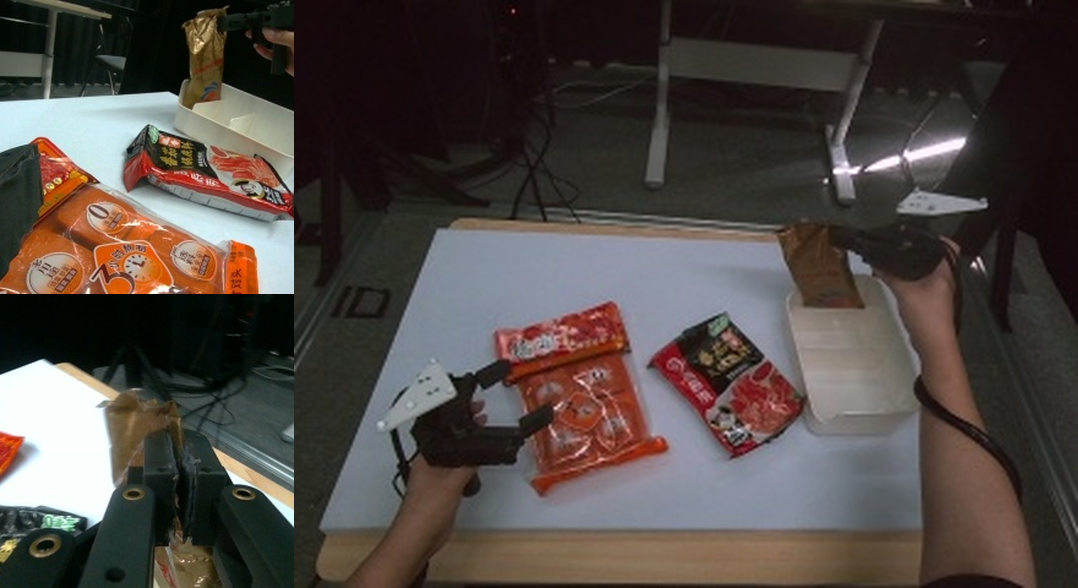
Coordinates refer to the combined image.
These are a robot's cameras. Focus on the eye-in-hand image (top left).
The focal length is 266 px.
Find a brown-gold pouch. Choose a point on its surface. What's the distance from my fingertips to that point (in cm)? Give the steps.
Where the fingertips would meet: at (167, 162), depth ≈ 11.2 cm
Brown-gold pouch: at (205, 55), depth ≈ 45.2 cm
Forward = object depth − fingertip depth = 45.2 − 11.2 = 34.0 cm
Right of the fingertips ≈ 9.7 cm
Down from the fingertips ≈ -16.2 cm
Total distance = √(forward² + right² + down²) = √(34.0² + 9.7² + (-16.2)²) = 38.9 cm
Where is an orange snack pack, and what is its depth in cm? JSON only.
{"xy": [125, 245], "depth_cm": 20.3}
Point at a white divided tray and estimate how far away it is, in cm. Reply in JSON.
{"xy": [256, 126], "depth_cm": 52.8}
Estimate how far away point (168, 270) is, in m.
0.19
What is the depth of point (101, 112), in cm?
48.8
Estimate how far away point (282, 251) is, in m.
0.28
